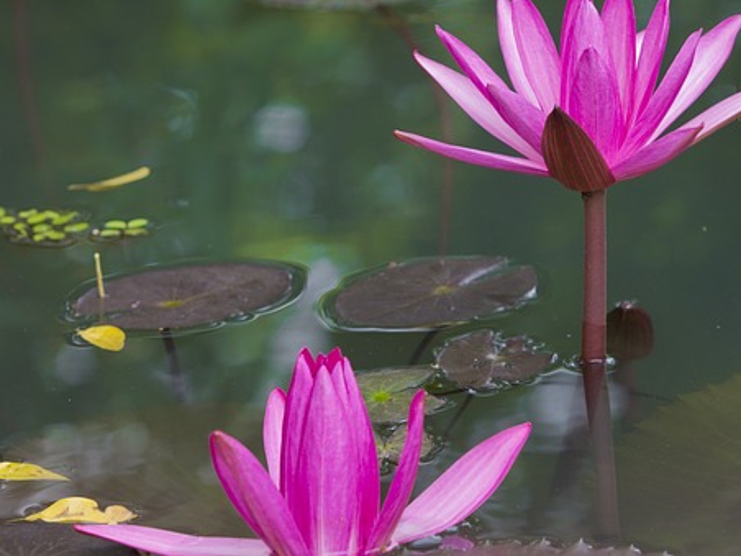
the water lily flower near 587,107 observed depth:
694 millimetres
